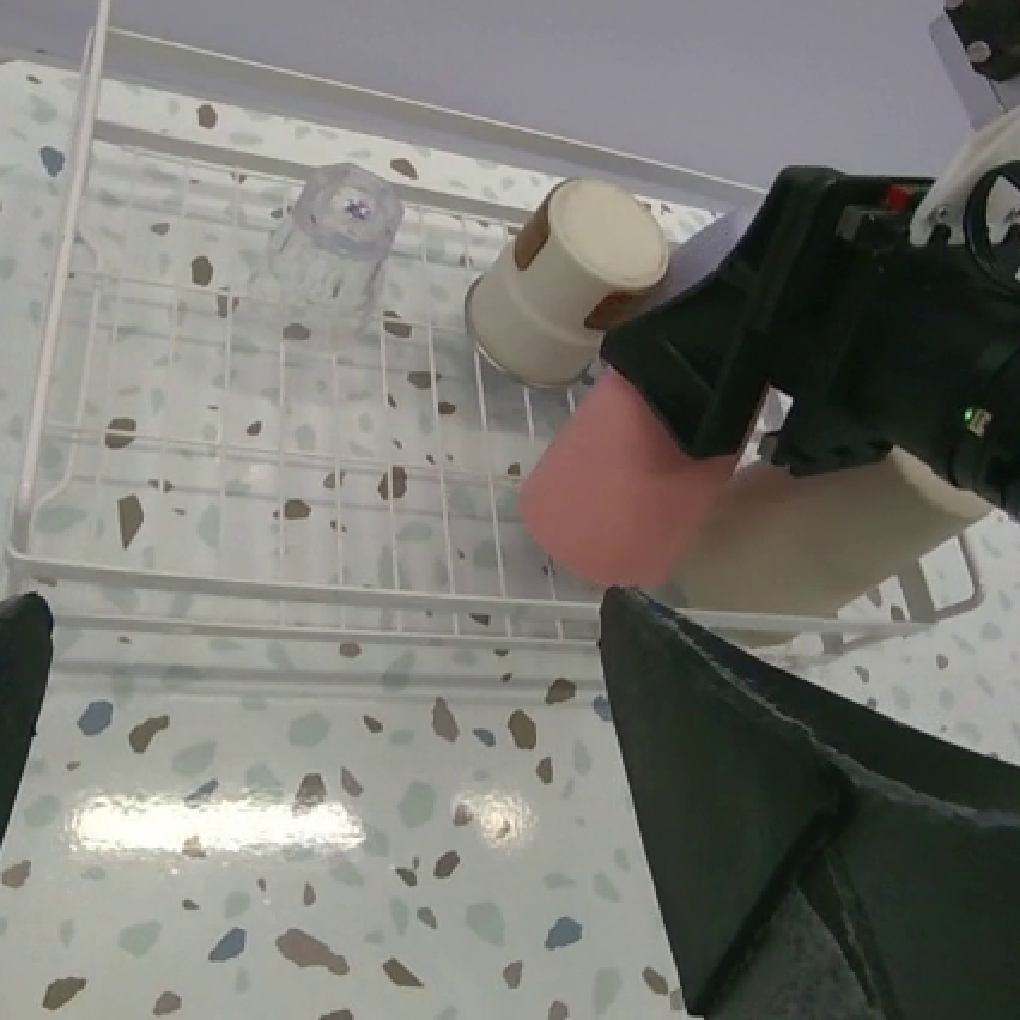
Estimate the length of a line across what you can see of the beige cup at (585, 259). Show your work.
Actual size ≈ 10.4 cm
Edges: (496, 365), (635, 201)
Size in pixels = √((635 − 496)² + (365 − 201)²) = 215 px
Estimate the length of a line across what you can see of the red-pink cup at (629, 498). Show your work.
Actual size ≈ 7.2 cm
Edges: (553, 443), (691, 542)
Size in pixels = √((691 − 553)² + (542 − 443)²) = 170 px
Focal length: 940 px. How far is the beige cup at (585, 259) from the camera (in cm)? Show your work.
Depth = focal length × actual size / size in pixels = 940 × 10.4 / 215 = 45.5 cm
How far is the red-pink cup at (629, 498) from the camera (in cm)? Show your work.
Depth = focal length × actual size / size in pixels = 940 × 7.2 / 170 = 39.8 cm
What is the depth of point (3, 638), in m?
0.13
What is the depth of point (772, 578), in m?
0.43
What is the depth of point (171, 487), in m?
0.45
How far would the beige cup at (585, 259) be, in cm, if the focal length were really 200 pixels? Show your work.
Depth = focal length × actual size / size in pixels = 200 × 10.4 / 215 = 9.7 cm
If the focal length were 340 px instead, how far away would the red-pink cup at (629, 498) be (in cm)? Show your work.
Depth = focal length × actual size / size in pixels = 340 × 7.2 / 170 = 14.4 cm
